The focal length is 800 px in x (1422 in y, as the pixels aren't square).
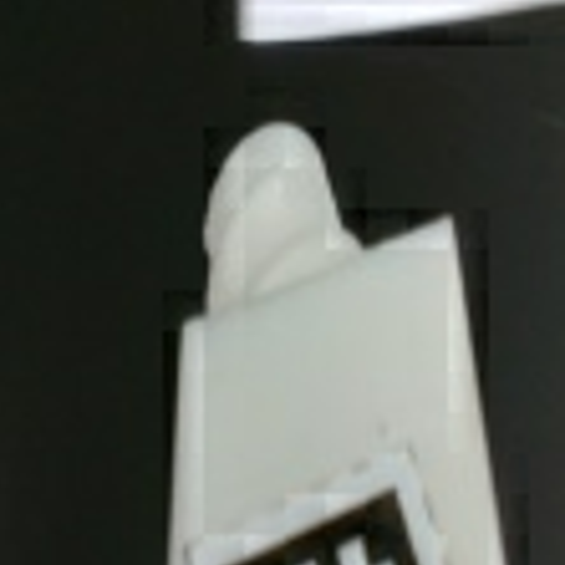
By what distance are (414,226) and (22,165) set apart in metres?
0.107

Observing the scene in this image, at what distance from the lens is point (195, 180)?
0.718 ft

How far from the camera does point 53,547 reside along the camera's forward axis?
0.199m

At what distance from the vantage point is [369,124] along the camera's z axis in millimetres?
219

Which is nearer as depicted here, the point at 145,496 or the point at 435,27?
the point at 145,496

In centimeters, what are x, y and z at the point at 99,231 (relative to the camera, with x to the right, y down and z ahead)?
(-4.9, -0.8, 21.8)

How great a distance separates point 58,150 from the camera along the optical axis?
0.224 metres

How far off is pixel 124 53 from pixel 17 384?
2.36 inches

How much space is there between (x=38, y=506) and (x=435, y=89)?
12.1 centimetres

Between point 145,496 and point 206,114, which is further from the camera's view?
point 206,114

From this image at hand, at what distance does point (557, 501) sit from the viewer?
19.2 centimetres

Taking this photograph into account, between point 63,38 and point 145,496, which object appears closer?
point 145,496

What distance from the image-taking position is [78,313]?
0.699 feet

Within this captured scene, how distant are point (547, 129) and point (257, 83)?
0.078 metres

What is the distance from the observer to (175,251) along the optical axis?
21.5cm

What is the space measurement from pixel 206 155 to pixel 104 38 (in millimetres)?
37

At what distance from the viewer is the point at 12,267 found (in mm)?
218

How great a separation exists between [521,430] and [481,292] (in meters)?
0.022

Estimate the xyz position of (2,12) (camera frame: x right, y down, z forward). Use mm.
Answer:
(-80, -43, 236)

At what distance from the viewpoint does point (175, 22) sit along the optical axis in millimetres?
231

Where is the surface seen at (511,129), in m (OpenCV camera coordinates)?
(0.061, -0.023, 0.215)
